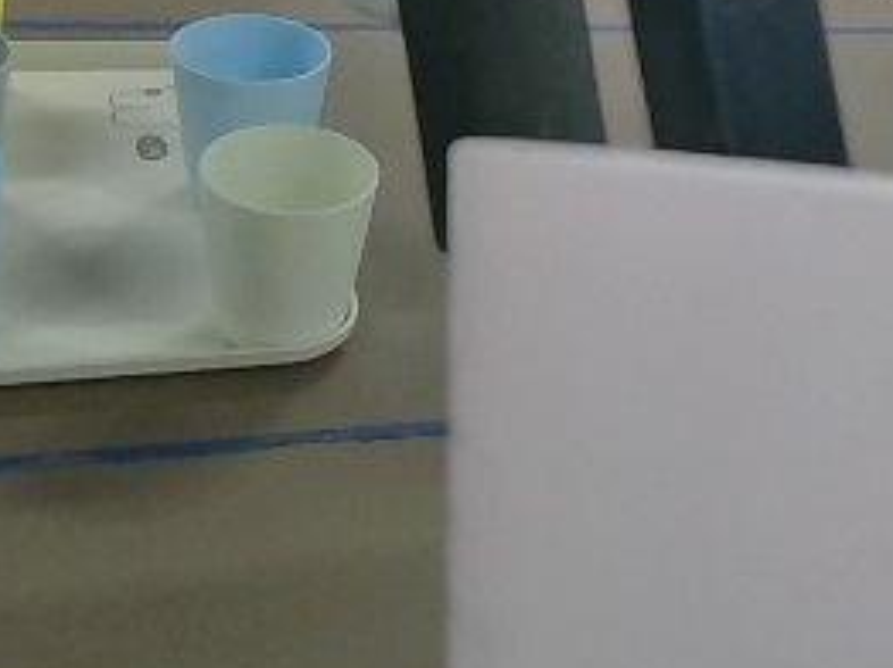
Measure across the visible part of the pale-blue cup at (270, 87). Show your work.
Actual size ≈ 6.9 cm
Opposite edges: (179, 98), (324, 81)
Apparent size = √((324 - 179)² + (98 - 81)²) = 146 px
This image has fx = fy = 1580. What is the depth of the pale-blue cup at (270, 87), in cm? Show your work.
Distance from the camera = focal length × actual size / apparent size = 1580 × 6.9 / 146 = 74.7 cm
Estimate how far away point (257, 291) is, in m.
0.70
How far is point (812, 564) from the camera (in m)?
0.13
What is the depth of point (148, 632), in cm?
55.1
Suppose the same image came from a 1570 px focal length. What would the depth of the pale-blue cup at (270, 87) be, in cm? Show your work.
Distance from the camera = focal length × actual size / apparent size = 1570 × 6.9 / 146 = 74.2 cm
